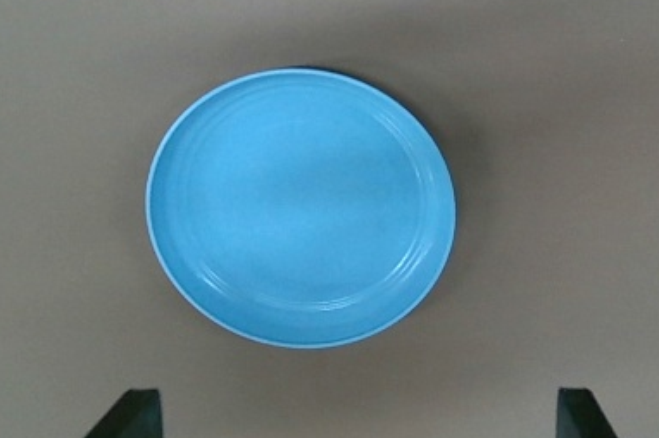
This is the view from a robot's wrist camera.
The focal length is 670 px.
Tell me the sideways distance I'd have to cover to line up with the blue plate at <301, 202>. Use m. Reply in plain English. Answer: The side offset from the fingertips to the blue plate at <301, 202> works out to 0.058 m to the left.
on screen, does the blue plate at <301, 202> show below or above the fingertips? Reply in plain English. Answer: The blue plate at <301, 202> appears above the fingertips in the 2D image.
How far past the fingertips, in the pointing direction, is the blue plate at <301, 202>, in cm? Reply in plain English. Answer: Projected onto the approach axis, the distance from the fingertips to the blue plate at <301, 202> comes to 28.2 cm.
